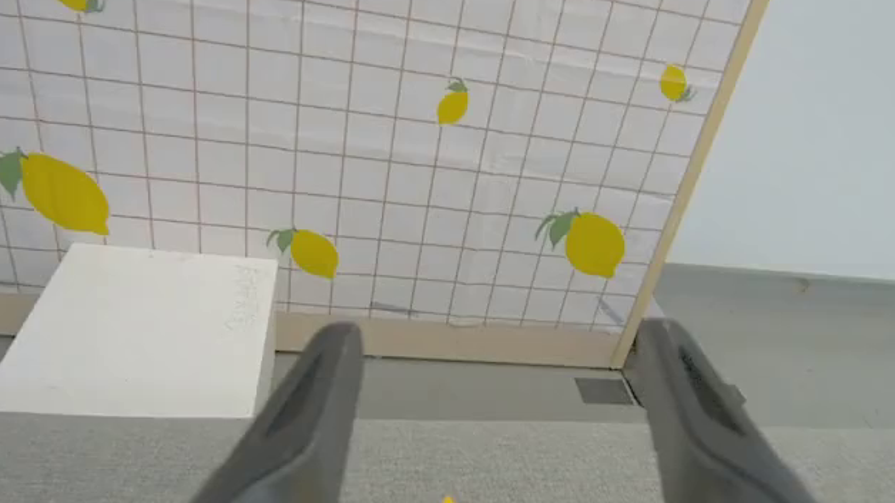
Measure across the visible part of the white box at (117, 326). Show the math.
Real span ≈ 23.2 cm
Edges: (24, 322), (273, 334)
Span in pixels = √((273 − 24)² + (334 − 322)²) = 249 px
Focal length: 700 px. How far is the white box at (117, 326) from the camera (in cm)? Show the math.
Distance = focal length × real span / span in pixels = 700 × 23.2 / 249 = 65.2 cm
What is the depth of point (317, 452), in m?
0.085
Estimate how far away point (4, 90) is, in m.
0.647
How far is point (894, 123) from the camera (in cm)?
103.1
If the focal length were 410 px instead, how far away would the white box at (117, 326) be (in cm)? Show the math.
Distance = focal length × real span / span in pixels = 410 × 23.2 / 249 = 38.2 cm
